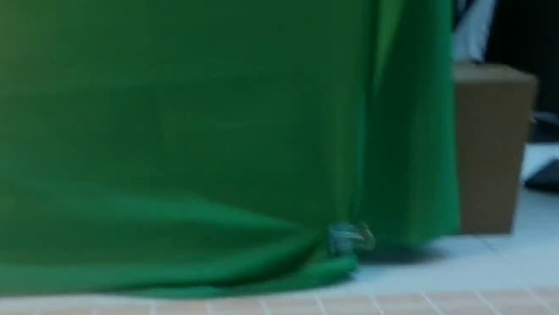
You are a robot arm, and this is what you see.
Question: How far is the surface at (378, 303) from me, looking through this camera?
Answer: ~658 mm

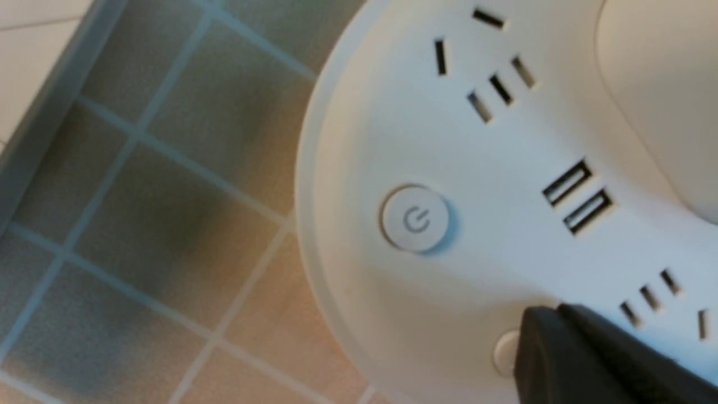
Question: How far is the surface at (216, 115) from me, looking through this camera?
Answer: ~137 mm

